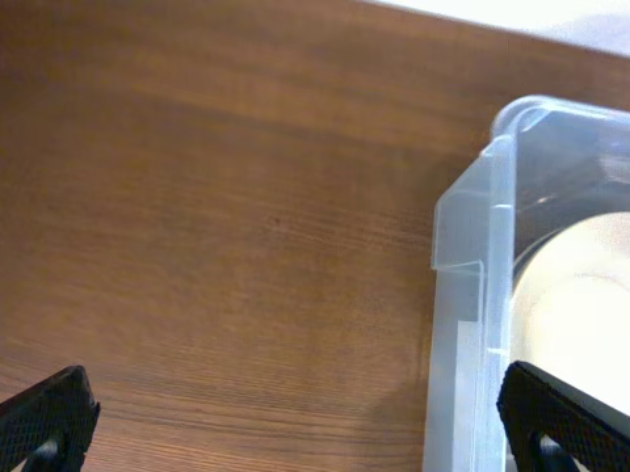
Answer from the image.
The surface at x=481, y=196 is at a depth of 0.266 m.
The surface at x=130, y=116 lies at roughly 0.367 m from the camera.
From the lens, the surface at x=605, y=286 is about 0.352 m away.
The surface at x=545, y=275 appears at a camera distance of 0.334 m.
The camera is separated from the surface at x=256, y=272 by 0.354 m.
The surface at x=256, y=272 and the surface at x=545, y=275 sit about 0.228 m from each other.
